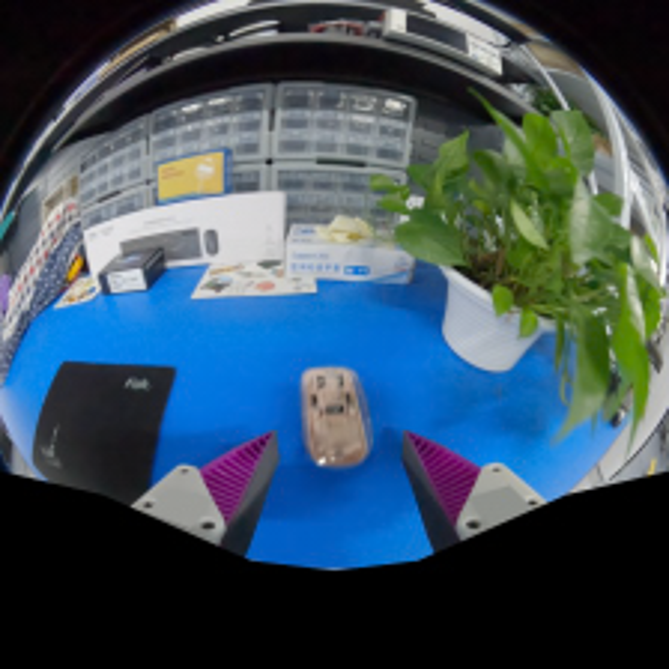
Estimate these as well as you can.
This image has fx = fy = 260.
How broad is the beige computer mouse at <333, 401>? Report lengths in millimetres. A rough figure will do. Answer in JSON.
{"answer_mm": 55}
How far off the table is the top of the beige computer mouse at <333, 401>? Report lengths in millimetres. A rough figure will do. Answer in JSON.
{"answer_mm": 20}
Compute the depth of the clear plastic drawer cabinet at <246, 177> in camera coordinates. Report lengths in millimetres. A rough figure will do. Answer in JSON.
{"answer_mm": 438}
